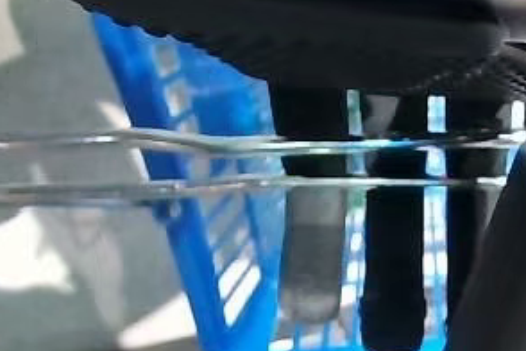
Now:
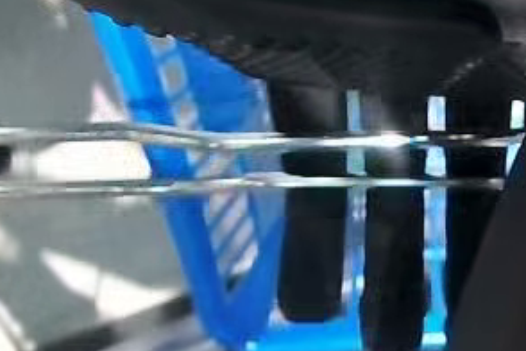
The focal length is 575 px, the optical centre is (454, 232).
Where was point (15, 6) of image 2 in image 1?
[20, 50]
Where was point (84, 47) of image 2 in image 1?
[76, 100]
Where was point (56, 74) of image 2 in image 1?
[39, 118]
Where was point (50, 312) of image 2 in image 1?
out of view
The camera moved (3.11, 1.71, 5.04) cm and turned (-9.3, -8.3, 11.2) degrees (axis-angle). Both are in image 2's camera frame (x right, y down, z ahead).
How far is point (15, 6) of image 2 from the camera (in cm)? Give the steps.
Match in image 1: (20, 50)
Lens distortion: small
Without the rotation = (20, 50) rotated by (9.3, 8.3, -11.2) degrees = (87, 44)
Parallax in x = 87 − 15 = 72 px
Pixels from centre = 87 − 454 = -367 px
Depth = (focal length × move right − pixels from centre × move ahead) / parallax = (575 × 3.11 − (-367) × 5.04) / 72 = (1788.25 − (-1849.68)) / 72 = 3637.93 / 72 = 50.5 cm
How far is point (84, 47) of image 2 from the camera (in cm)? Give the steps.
Match in image 1: (76, 100)
Lens distortion: small
Without the rotation = (76, 100) rotated by (9.3, 8.3, -11.2) degrees = (148, 80)
Parallax in x = 148 − 84 = 64 px
Pixels from centre = 148 − 454 = -306 px
Depth = (focal length × move right − pixels from centre × move ahead) / parallax = (575 × 3.11 − (-306) × 5.04) / 64 = (1788.25 − (-1542.24)) / 64 = 3330.49 / 64 = 52.0 cm
